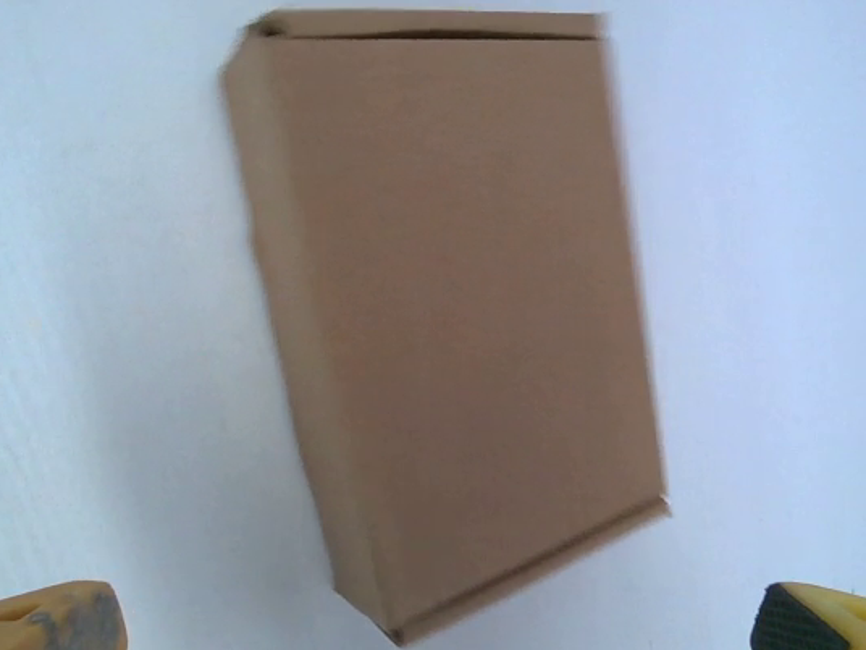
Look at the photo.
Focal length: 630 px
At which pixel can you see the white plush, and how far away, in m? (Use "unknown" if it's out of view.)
unknown
